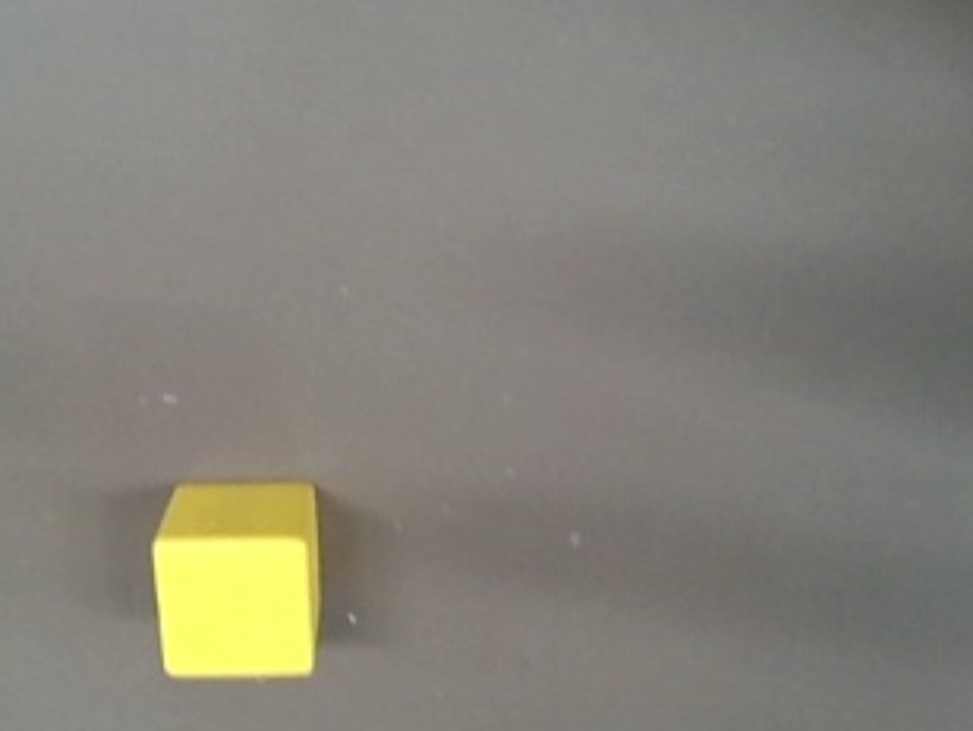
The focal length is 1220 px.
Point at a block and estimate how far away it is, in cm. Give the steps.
Position in the image: (237, 546)
Edges: (236, 483), (236, 675)
Apparent span = 675 - 483 = 192 px
True span ≈ 6.6 cm
Distance from the camera = focal length × true span / apparent span = 1220 × 6.6 / 192 = 41.9 cm
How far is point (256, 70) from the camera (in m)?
0.391
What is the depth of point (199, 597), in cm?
39.3
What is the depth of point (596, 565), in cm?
43.9
